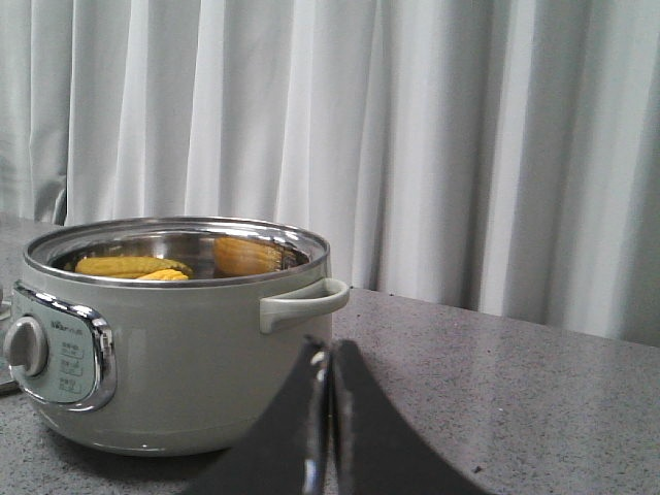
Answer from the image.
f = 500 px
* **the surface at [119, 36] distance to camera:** 987 millimeters
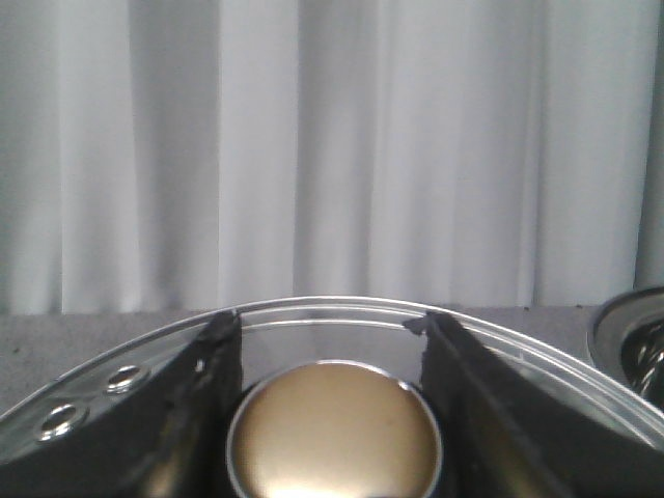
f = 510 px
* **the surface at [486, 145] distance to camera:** 577 millimeters
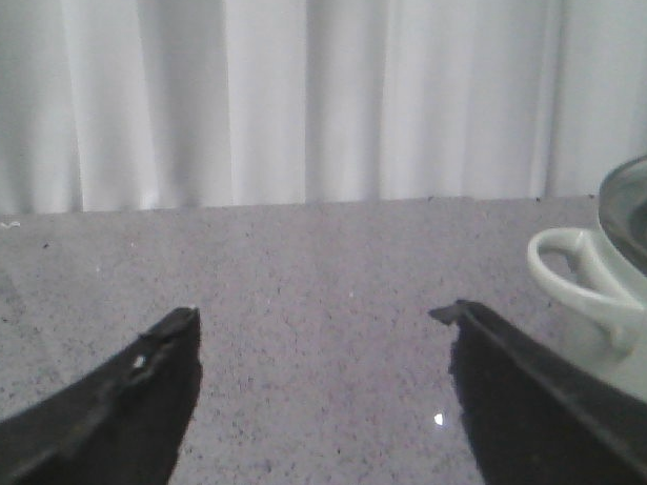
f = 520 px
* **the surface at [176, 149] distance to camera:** 633 millimeters
